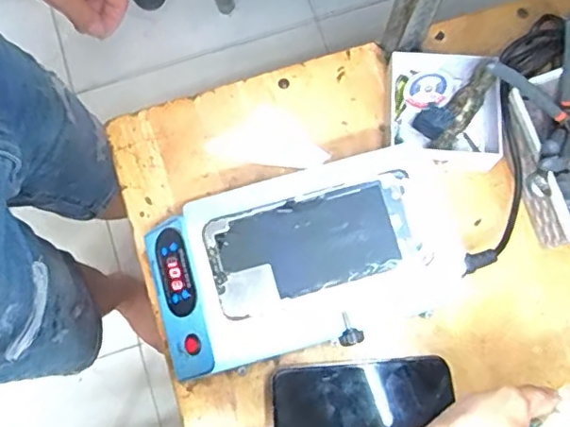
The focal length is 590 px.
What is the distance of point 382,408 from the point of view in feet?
1.664

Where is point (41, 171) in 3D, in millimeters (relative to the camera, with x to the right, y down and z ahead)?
(-291, -50, 703)

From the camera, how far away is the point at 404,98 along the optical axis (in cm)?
58.3

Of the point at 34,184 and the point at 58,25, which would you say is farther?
the point at 58,25

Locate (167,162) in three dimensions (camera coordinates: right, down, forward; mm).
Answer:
(-118, -51, 588)

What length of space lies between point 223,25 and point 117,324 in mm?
760

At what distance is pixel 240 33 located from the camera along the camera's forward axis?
1.456 m

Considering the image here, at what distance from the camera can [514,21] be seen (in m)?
0.618

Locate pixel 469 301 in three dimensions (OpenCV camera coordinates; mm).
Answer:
(169, 81, 540)

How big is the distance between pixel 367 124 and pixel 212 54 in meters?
0.941

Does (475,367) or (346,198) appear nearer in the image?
(346,198)

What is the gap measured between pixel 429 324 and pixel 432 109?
202mm

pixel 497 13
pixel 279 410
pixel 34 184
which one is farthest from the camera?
pixel 34 184

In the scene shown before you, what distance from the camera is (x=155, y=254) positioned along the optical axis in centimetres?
51.6

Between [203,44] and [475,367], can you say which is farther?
[203,44]

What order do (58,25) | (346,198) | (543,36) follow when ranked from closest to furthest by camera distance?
(346,198), (543,36), (58,25)

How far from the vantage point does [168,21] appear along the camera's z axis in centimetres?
144.0

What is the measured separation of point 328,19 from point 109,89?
0.558 meters

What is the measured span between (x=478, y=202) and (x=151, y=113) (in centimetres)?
33.8

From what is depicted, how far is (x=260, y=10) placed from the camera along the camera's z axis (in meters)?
1.466

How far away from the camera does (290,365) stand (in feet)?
1.762

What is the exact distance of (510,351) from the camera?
20.92 inches

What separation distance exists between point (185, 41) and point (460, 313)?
111.4cm
